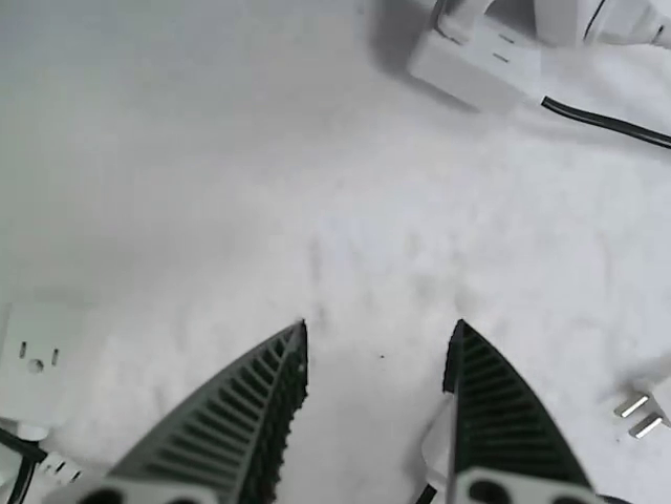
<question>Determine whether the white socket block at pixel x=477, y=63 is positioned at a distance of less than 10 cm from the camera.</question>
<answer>nope</answer>
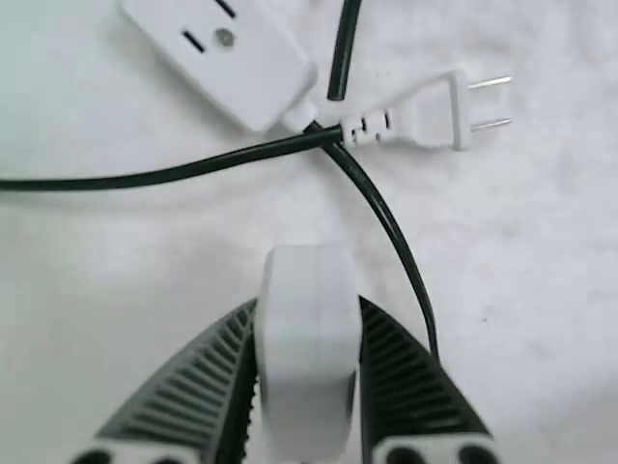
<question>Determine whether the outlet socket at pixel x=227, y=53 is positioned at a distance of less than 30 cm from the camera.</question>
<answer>yep</answer>
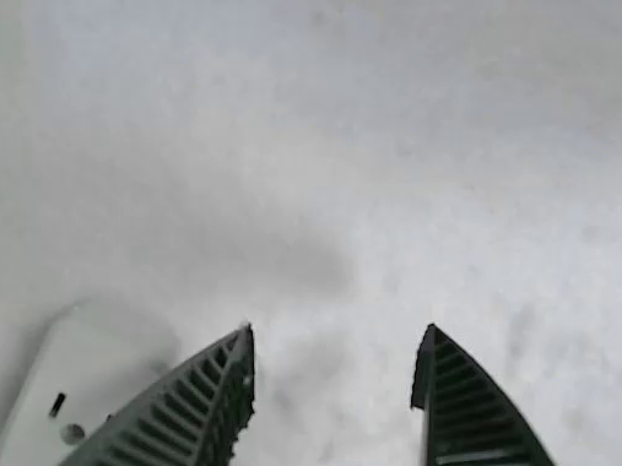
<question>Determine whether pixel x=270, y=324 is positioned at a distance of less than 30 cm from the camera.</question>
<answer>yep</answer>
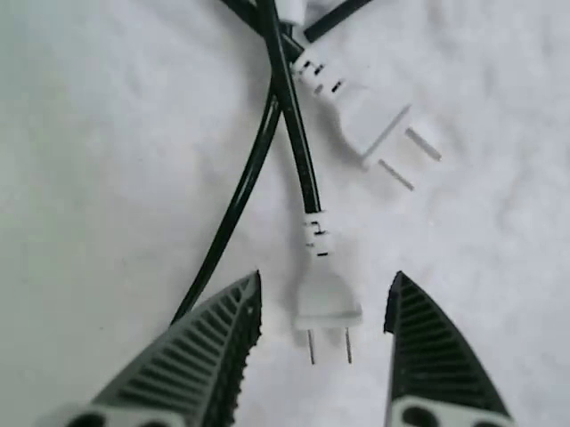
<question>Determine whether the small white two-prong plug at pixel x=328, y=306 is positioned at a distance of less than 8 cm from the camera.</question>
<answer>nope</answer>
